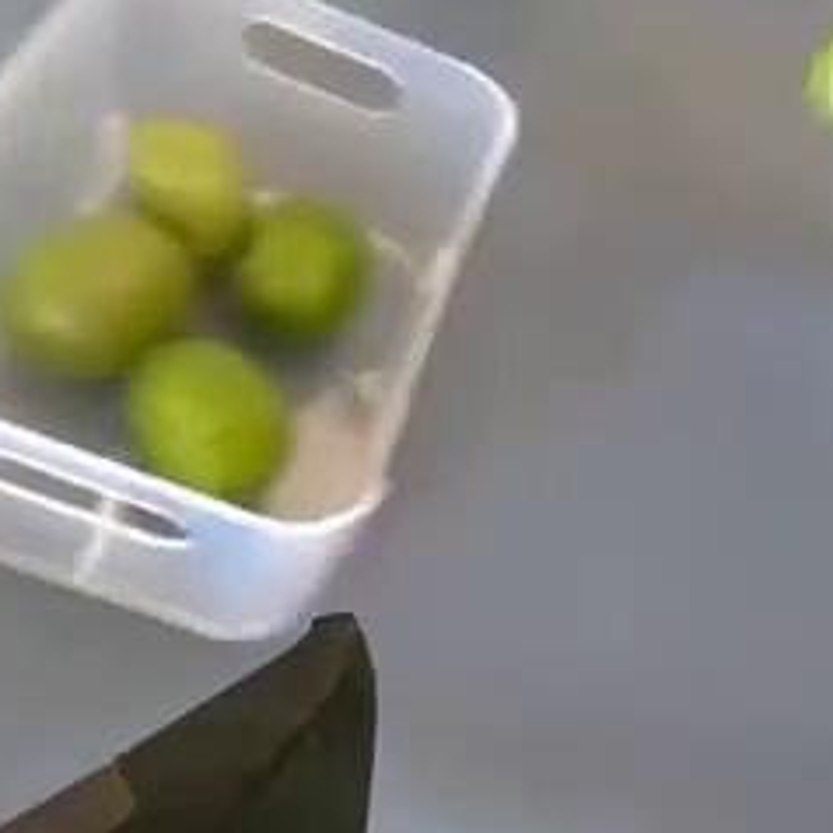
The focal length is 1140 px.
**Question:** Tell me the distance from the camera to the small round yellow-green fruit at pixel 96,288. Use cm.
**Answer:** Roughly 33.2 centimeters from the viewpoint.

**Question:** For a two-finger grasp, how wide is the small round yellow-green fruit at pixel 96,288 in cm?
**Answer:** 5.7 centimeters

